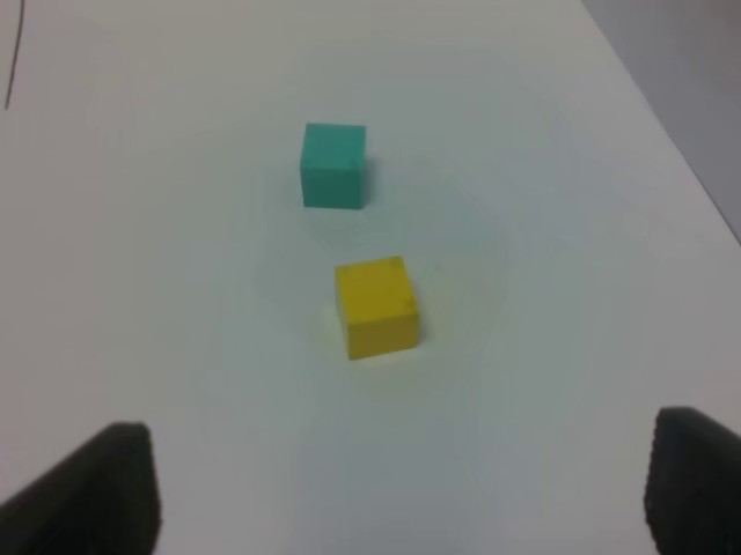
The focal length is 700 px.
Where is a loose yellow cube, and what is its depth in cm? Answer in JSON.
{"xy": [376, 305], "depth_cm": 39.6}
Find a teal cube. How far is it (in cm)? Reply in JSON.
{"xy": [334, 165], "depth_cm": 47.0}
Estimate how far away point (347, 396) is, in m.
0.403
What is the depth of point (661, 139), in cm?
55.3
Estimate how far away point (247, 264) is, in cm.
46.4
